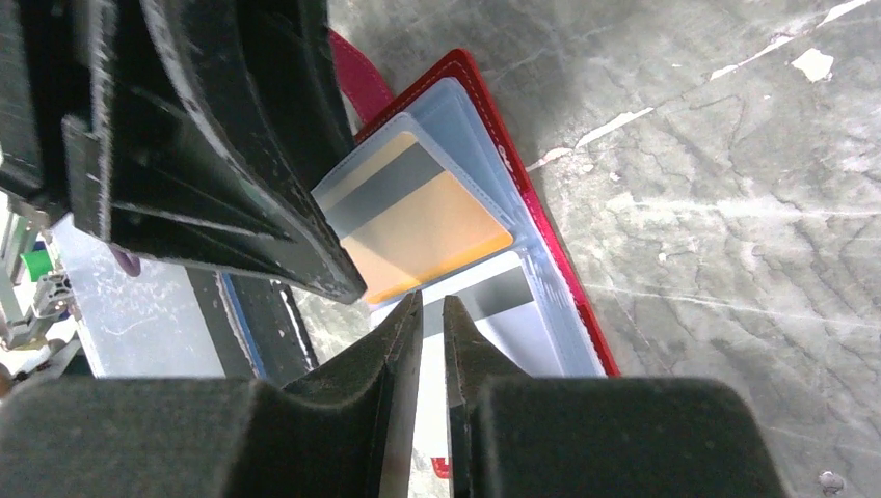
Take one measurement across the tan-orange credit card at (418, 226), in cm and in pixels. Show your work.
True size ~ 5.1 cm
Edge pixels: (380, 149), (442, 275)
Apparent size = sqrt((442 - 380)**2 + (275 - 149)**2) = 140 px
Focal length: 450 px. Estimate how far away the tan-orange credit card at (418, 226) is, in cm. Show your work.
Depth = focal length * true size / apparent size = 450 * 5.1 / 140 = 16.4 cm
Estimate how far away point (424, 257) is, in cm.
17.0
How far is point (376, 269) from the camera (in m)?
0.179
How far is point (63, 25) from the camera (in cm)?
9.5
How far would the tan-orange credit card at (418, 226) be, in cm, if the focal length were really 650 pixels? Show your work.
Depth = focal length * true size / apparent size = 650 * 5.1 / 140 = 23.7 cm
